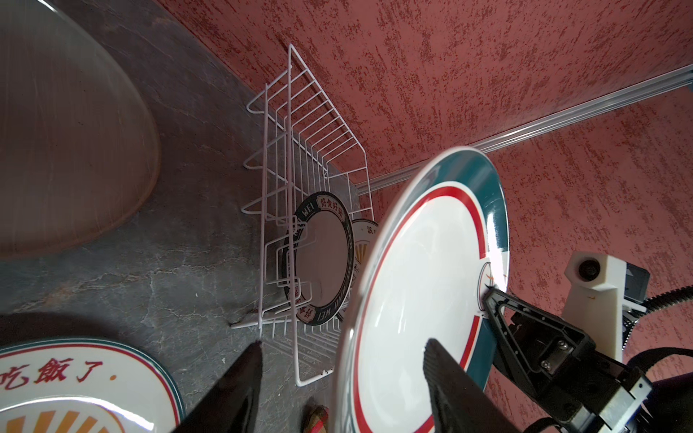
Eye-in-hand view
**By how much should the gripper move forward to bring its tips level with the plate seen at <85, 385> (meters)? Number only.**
0.043

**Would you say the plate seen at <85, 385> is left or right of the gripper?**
left

